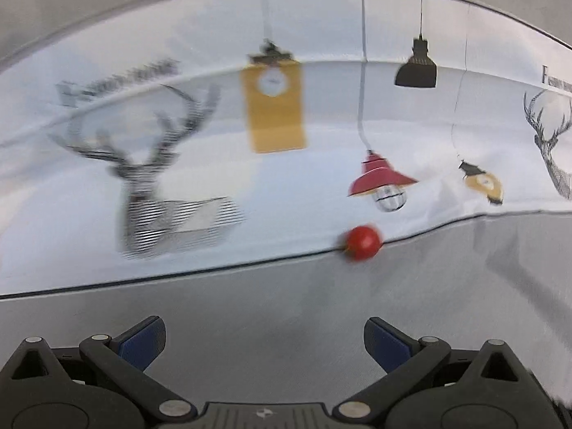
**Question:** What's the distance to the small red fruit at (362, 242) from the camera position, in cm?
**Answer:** In this image, the depth of the small red fruit at (362, 242) is roughly 24.7 cm.

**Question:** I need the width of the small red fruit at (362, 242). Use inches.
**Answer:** The width across the small red fruit at (362, 242) works out to 1.4 in.

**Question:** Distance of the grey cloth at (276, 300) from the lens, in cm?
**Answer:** The grey cloth at (276, 300) sits 24.4 cm from the camera.

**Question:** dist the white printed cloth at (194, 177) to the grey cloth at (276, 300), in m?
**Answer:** The distance of the white printed cloth at (194, 177) from the grey cloth at (276, 300) is about 0.155 m.

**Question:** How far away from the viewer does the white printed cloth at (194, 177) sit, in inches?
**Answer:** The z-distance from the camera to the white printed cloth at (194, 177) is 12.1 in.

